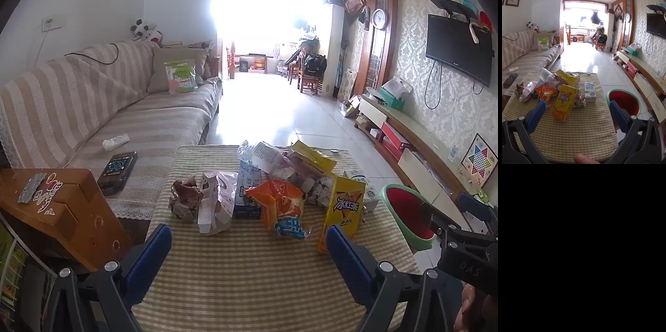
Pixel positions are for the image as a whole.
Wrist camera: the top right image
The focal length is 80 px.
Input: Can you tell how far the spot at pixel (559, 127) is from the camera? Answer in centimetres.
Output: 24.8 centimetres
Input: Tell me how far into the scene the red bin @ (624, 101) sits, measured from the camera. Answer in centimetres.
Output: 51.3 centimetres
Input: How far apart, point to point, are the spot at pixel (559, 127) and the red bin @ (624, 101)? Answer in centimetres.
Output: 47.4 centimetres
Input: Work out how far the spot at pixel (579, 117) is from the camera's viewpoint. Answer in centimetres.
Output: 29.4 centimetres
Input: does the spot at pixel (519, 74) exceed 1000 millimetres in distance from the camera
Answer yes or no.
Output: no
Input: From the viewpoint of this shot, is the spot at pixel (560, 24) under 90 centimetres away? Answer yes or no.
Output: no
